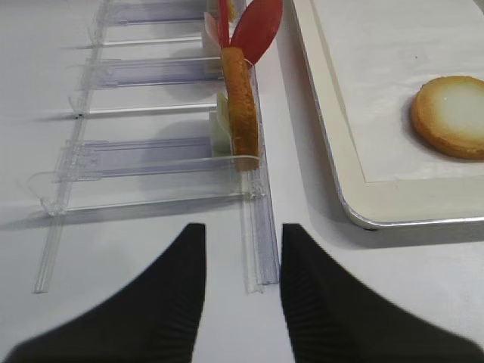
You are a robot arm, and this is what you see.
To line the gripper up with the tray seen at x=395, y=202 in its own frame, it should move 5.1 inches to the right and 2.9 inches down.
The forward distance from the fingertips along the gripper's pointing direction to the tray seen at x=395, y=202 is 6.9 inches.
